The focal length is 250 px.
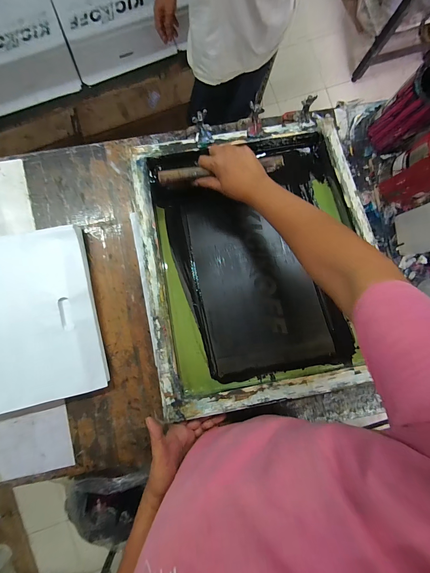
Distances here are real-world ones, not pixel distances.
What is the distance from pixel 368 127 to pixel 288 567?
797mm

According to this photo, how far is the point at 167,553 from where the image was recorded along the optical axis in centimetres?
24.1

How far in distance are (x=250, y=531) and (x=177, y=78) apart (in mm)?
1793

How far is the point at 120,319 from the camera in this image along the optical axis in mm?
588

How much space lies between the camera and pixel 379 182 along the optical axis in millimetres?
606

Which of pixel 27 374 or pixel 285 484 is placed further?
pixel 27 374

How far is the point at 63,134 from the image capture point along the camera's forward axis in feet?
4.620

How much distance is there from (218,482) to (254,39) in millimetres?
935

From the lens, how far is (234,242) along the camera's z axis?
54.6cm

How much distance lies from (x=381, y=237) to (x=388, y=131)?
23.5 cm

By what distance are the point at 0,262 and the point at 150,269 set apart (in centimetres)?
33.5

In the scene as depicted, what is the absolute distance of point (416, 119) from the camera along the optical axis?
519 millimetres

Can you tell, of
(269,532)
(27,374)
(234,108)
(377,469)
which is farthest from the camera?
(234,108)

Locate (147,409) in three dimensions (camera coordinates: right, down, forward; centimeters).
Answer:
(-15.5, 28.3, 58.0)

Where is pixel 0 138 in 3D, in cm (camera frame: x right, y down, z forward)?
(-103.9, -71.7, 122.4)

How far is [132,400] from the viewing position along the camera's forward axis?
1.909 feet

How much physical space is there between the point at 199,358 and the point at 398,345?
1.105ft

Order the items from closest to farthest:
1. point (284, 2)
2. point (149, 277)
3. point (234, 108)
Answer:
point (149, 277), point (284, 2), point (234, 108)

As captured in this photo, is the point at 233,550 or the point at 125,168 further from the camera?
the point at 125,168

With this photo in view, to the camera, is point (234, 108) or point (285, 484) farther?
point (234, 108)

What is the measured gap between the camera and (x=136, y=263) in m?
0.592

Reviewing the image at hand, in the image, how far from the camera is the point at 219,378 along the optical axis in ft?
1.582

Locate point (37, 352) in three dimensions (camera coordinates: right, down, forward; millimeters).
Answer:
(-383, 142, 545)
